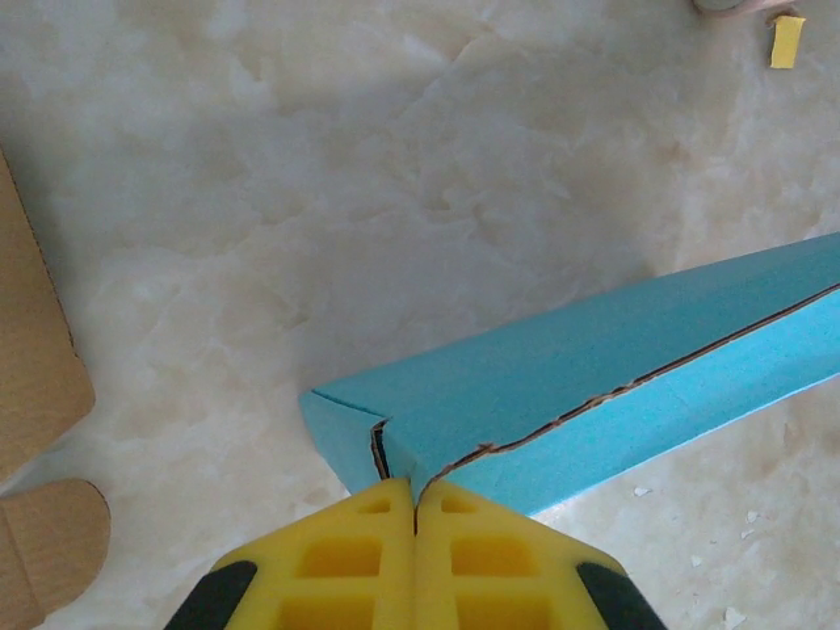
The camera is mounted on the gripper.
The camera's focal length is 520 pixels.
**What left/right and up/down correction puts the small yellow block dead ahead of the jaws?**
233 millimeters right; 96 millimeters up

